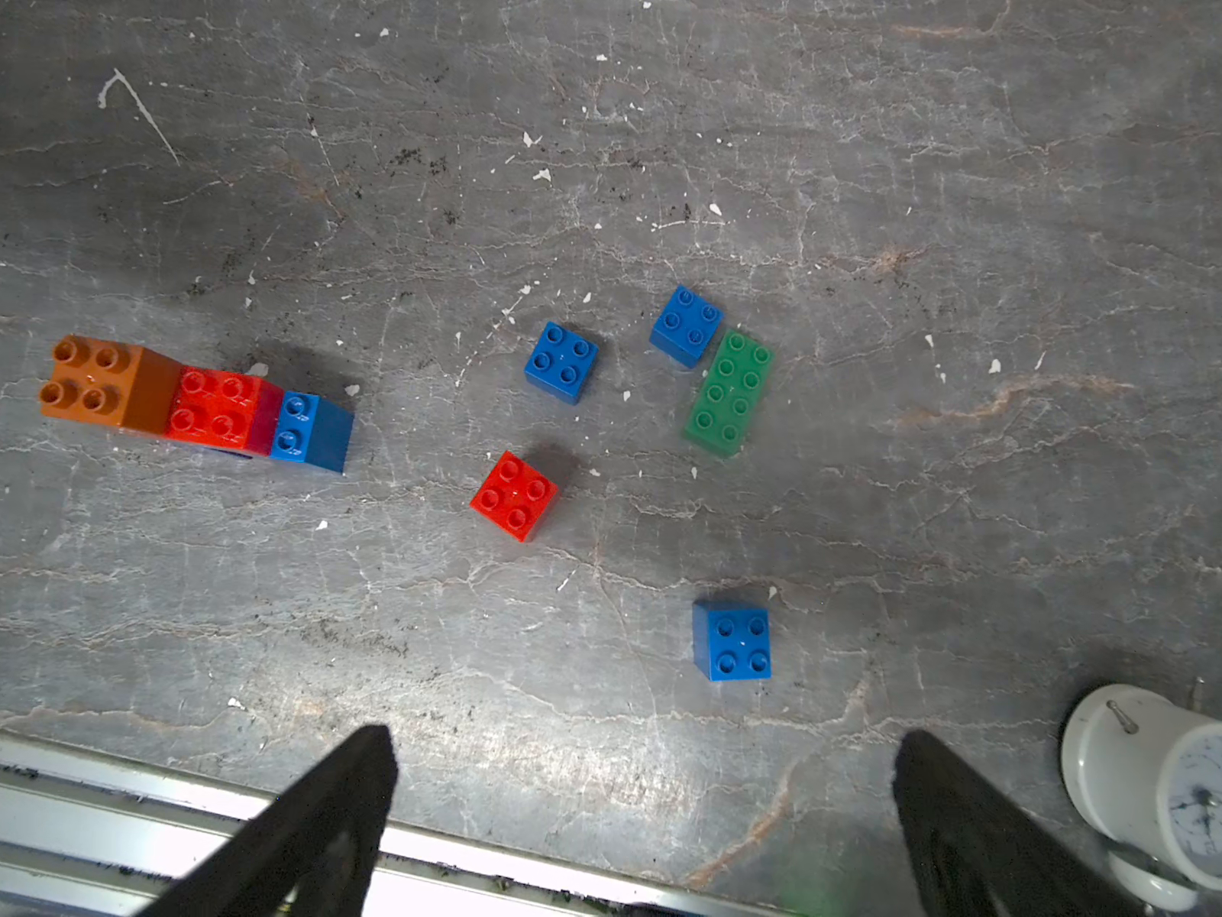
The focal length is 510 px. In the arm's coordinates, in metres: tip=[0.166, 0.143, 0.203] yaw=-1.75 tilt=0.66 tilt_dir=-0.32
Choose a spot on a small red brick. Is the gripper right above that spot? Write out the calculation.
Small red brick: pixel (515, 494)
Where the gripper would land: (616, 625)
Offset right in the image: about -0.053 m
Offset up in the image: about 0.063 m
Image right, in the arm's axes = (cos(yaw), sin(yaw)) = (cos(-1.75), sin(-1.75)) = (-0.178, -0.984)
Image up, in the arm's axes = (-sin(yaw), cos(yaw)) = (0.984, -0.178)
Move = offset right * image right + offset up * image up = -0.053 * (-0.178, -0.984) + 0.063 * (0.984, -0.178) = (0.071, 0.041) m
Goal = tip + move = (0.166, 0.143) + (0.071, 0.041) = (0.237, 0.184) m
Distance to move = sqrt(0.071^2 + 0.041^2) = 0.082 m
Lined up (within 0.02 m)? 0.082 >= 0.02, so no
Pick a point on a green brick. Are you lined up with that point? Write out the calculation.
Green brick: pixel (730, 393)
Where the gripper would land: (616, 625)
Offset right in the image: about 0.062 m
Offset up in the image: about 0.122 m
Image right, in the arm's axes = (cos(yaw), sin(yaw)) = (cos(-1.75), sin(-1.75)) = (-0.178, -0.984)
Image up, in the arm's axes = (-sin(yaw), cos(yaw)) = (0.984, -0.178)
Move = offset right * image right + offset up * image up = 0.062 * (-0.178, -0.984) + 0.122 * (0.984, -0.178) = (0.109, -0.083) m
Goal = tip + move = (0.166, 0.143) + (0.109, -0.083) = (0.275, 0.060) m
Distance to move = sqrt(0.109^2 + (-0.083)^2) = 0.137 m
Lined up (within 0.02 m)? 0.137 >= 0.02, so no
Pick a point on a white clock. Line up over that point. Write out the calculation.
White clock: pixel (1183, 801)
Where the gripper would land: (616, 625)
Offset right in the image: about 0.288 m
Offset up in the image: about -0.077 m
Image right, in the arm's axes = (cos(yaw), sin(yaw)) = (cos(-1.75), sin(-1.75)) = (-0.178, -0.984)
Image up, in the arm's axes = (-sin(yaw), cos(yaw)) = (0.984, -0.178)
Move = offset right * image right + offset up * image up = 0.288 * (-0.178, -0.984) + (-0.077) * (0.984, -0.178) = (-0.127, -0.270) m
Goal = tip + move = (0.166, 0.143) + (-0.127, -0.270) = (0.039, -0.127) m
Distance to move = sqrt((-0.127)^2 + (-0.270)^2) = 0.298 m
Lined up to begin with (within 0.02 m)? 0.298 >= 0.02, so no
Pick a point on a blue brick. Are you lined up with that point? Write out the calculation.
Blue brick: pixel (561, 362)
Where the gripper would land: (616, 625)
Offset right in the image: about -0.034 m
Offset up in the image: about 0.134 m
Image right, in the arm's axes = (cos(yaw), sin(yaw)) = (cos(-1.75), sin(-1.75)) = (-0.178, -0.984)
Image up, in the arm's axes = (-sin(yaw), cos(yaw)) = (0.984, -0.178)
Move = offset right * image right + offset up * image up = -0.034 * (-0.178, -0.984) + 0.134 * (0.984, -0.178) = (0.138, 0.010) m
Goal = tip + move = (0.166, 0.143) + (0.138, 0.010) = (0.304, 0.153) m
Distance to move = sqrt(0.138^2 + 0.010^2) = 0.138 m
Lined up (within 0.02 m)? 0.138 >= 0.02, so no
